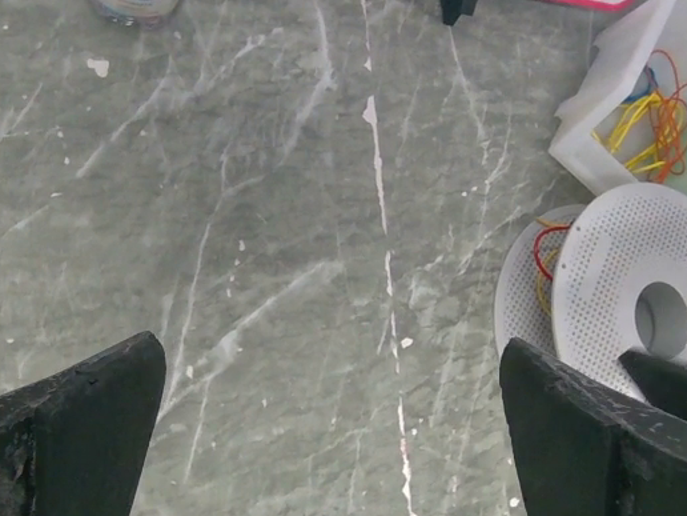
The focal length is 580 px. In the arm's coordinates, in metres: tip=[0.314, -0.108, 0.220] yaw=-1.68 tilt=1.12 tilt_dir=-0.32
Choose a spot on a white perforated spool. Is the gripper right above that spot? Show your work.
White perforated spool: pixel (647, 240)
Where the gripper would land: (205, 370)
Offset right in the picture: about 0.292 m
Offset up in the picture: about 0.095 m
Picture right, in the arm's axes = (cos(yaw), sin(yaw)) = (cos(-1.68), sin(-1.68)) = (-0.109, -0.994)
Picture up, in the arm's axes = (-sin(yaw), cos(yaw)) = (0.994, -0.109)
Move = offset right * picture right + offset up * picture up = 0.292 * (-0.109, -0.994) + 0.095 * (0.994, -0.109) = (0.063, -0.301) m
New position = tip + move = (0.314, -0.108) + (0.063, -0.301) = (0.377, -0.409) m
Distance to move = sqrt(0.063^2 + (-0.301)^2) = 0.308 m
Lined up (within 0.02 m)? 0.308 >= 0.02, so no
